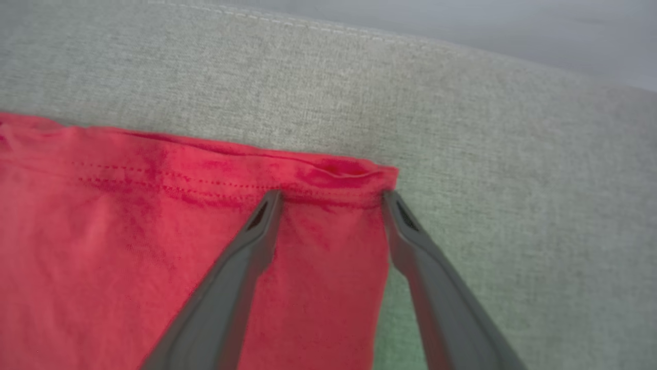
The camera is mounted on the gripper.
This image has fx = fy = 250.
If I'm looking through this camera, how far away is point column 494, row 294 in metres? Return JSON.
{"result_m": 0.105}

Okay, point column 586, row 321 versus point column 565, row 150: which one's closer to the camera? Return JSON.
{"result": "point column 586, row 321"}

Estimate the camera's range to point column 552, row 117. Use metres. Return JSON.
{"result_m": 0.126}

Work out how far point column 558, row 334 is from the camera's viewpoint. Use metres. Return JSON.
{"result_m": 0.098}

What's the camera's distance to point column 569, row 149 in metres? Return JSON.
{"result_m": 0.122}

What distance separates point column 482, row 207 from the camera in metres? Return JSON.
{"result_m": 0.114}

Measure the straight-line distance from point column 565, row 150 to point column 482, row 207. Use metres. Return JSON.
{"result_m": 0.057}

